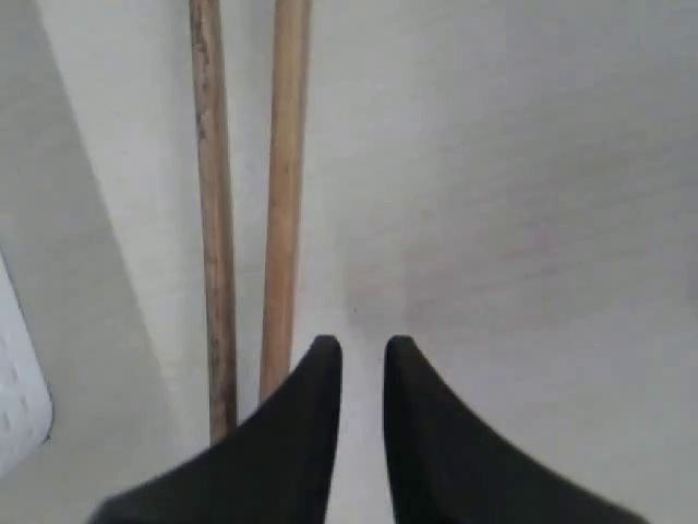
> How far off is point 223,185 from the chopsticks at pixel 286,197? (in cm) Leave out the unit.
1.8
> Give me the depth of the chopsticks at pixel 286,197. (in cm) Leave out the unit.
14.2
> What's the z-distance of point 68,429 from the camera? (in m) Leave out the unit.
0.164
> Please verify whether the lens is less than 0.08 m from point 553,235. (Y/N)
N
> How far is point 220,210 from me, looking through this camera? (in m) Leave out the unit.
0.146
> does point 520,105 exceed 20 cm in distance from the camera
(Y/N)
N
